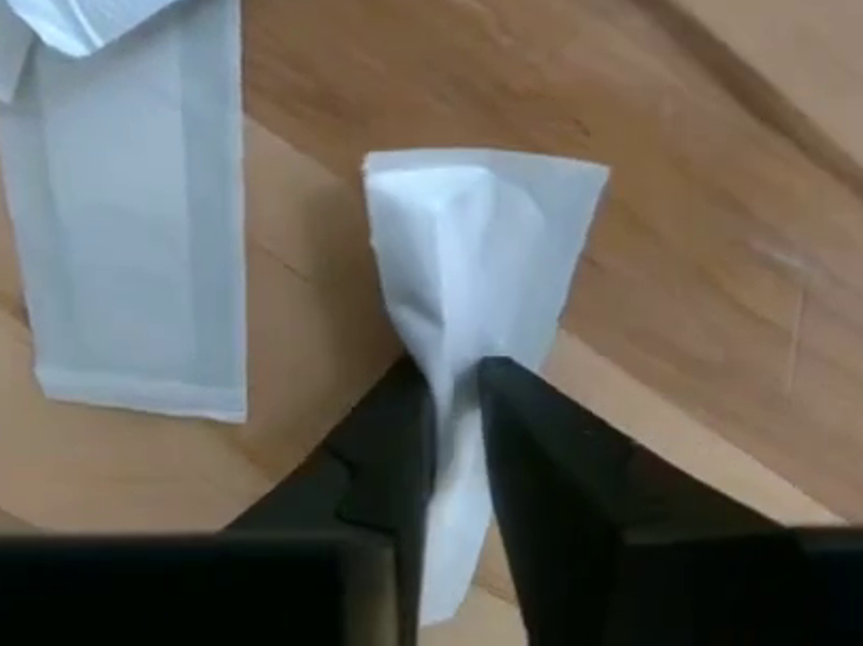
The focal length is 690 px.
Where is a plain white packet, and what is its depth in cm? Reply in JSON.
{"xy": [122, 122], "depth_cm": 10.5}
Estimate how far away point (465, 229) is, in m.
0.10
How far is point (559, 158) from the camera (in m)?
0.11
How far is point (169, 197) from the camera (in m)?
0.11
